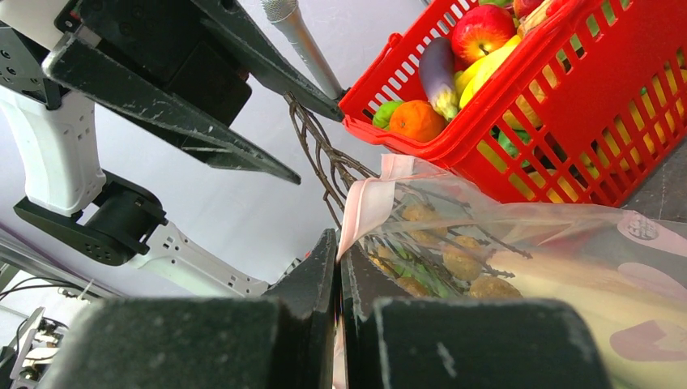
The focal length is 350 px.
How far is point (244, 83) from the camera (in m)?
0.228
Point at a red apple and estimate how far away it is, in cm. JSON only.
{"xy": [485, 27], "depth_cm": 43.3}
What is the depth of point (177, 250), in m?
0.473
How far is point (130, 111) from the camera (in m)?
0.166
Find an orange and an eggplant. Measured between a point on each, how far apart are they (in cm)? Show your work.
Orange: at (418, 123), depth ~ 42.0 cm
Eggplant: at (437, 58), depth ~ 45.4 cm
Offset in the image plane ~ 9.8 cm
Depth offset = 45.4 - 42.0 = 3.4 cm
Total distance = sqrt(offset in the image plane**2 + depth offset**2) = sqrt(9.8**2 + 3.4**2) = 10.4 cm
